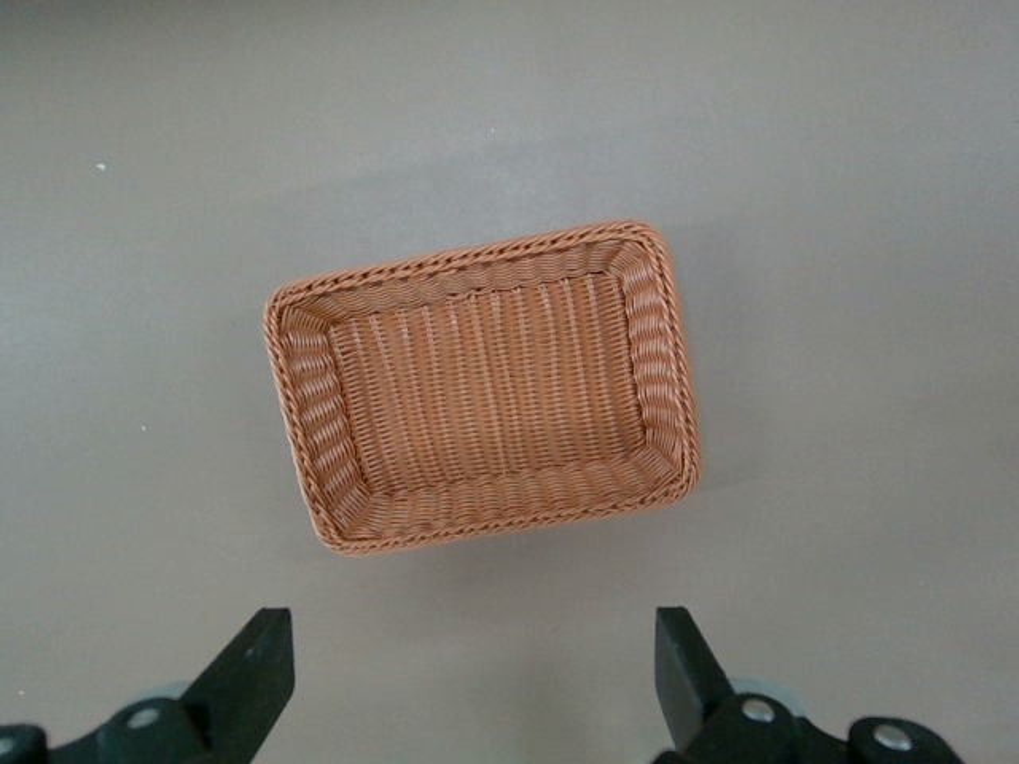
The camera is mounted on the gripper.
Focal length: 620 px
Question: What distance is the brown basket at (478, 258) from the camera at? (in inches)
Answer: 20.0 in

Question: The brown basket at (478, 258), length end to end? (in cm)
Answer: 34.7 cm

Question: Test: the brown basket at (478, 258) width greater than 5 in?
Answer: Yes

